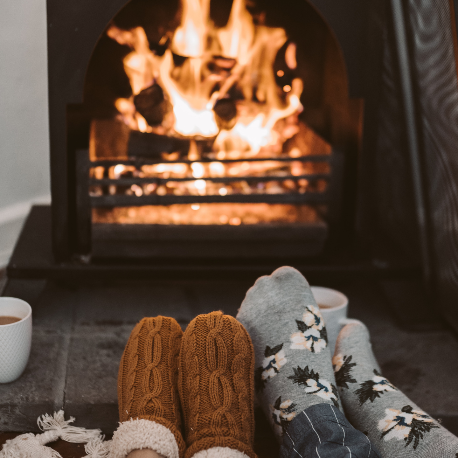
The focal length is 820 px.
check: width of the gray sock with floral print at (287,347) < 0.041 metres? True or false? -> False
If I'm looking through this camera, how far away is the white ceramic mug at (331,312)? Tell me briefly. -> 1.111 metres or so.
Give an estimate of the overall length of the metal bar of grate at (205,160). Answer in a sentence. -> It comes to about 0.362 metres.
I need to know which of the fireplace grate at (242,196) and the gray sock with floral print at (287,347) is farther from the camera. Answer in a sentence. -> The fireplace grate is farther.
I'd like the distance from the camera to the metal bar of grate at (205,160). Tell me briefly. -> 1.234 metres from the camera.
